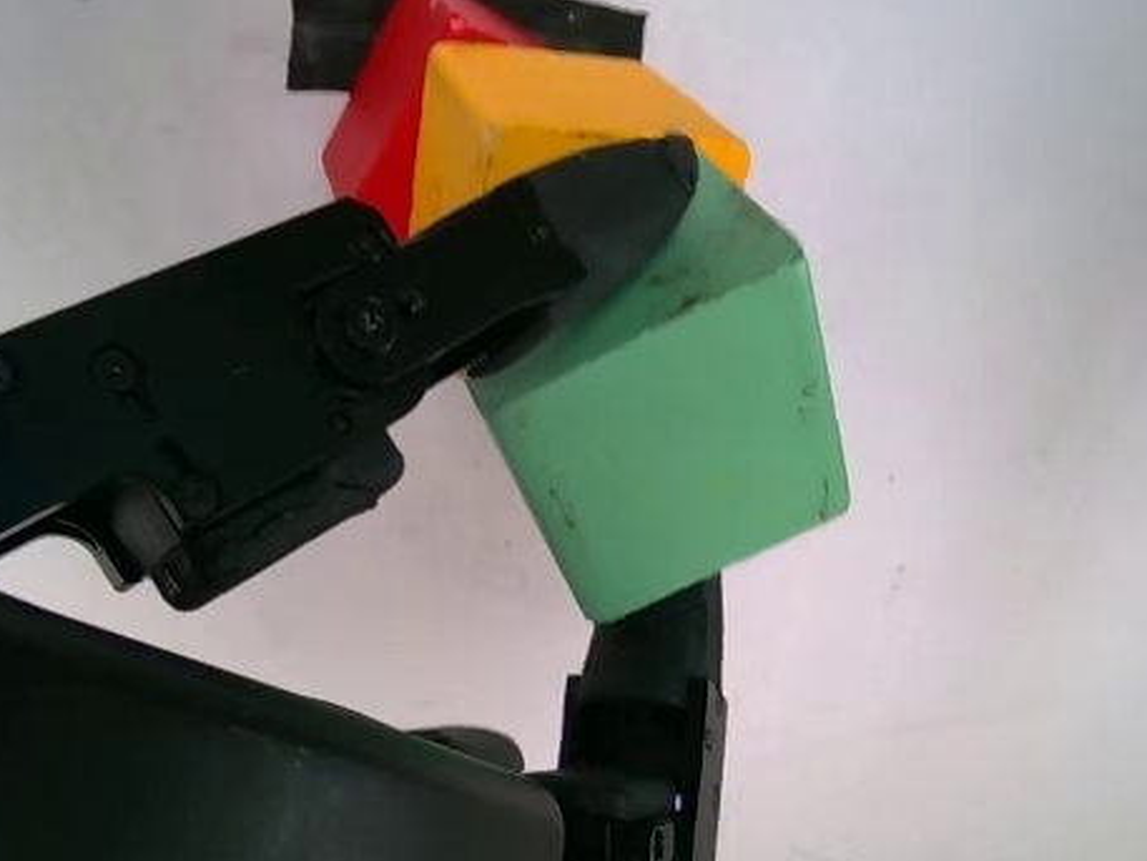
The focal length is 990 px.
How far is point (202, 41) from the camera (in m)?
0.22
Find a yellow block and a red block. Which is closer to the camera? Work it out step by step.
Yellow block: at (505, 111), depth ≈ 15.3 cm
Red block: at (372, 144), depth ≈ 20.4 cm
Compare the depths: 15.3 < 20.4
Answer: yellow block
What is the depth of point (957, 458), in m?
0.35
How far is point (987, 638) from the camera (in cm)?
42.5
